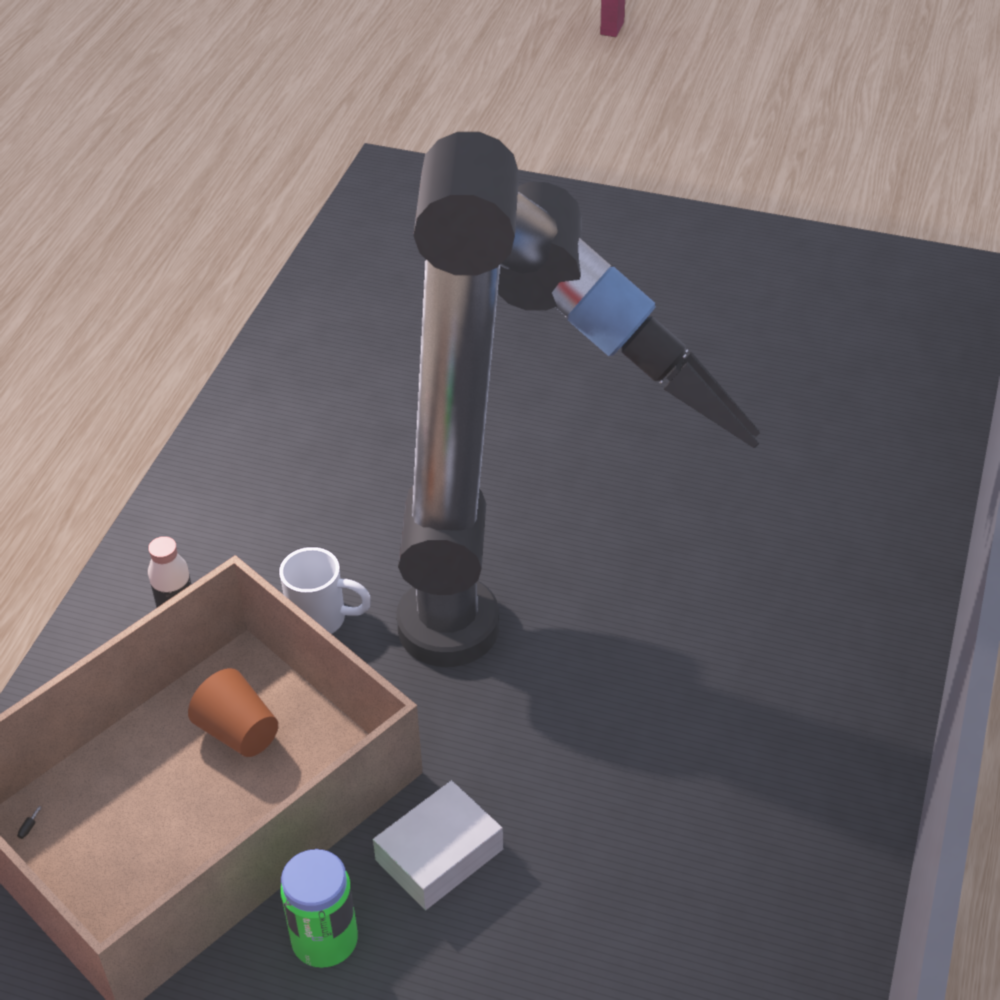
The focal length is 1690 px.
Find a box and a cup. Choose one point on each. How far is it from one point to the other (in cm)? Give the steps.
Box: at (438, 844), depth ≈ 171.8 cm
Cup: at (233, 713), depth ≈ 180.5 cm
Gap in the image plane ≈ 25.4 cm
Depth gap = 180.5 - 171.8 = 8.7 cm
Total distance = √(gap in the image plane² + depth gap²) = √(25.4² + 8.7²) = 26.8 cm
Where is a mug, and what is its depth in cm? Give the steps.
Location: (320, 587)
Opposite edges: (289, 556), (348, 615)
Size in pixels = √((348 - 289)² + (615 - 556)²) = 83 px
Actual size ≈ 9.8 cm
Depth = focal length · actual size / size in pixels = 1690 · 9.8 / 83 = 199.5 cm
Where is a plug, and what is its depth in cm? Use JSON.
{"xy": [28, 824], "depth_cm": 177.7}
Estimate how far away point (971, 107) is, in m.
3.820
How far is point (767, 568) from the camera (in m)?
2.027
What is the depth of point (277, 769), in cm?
183.3
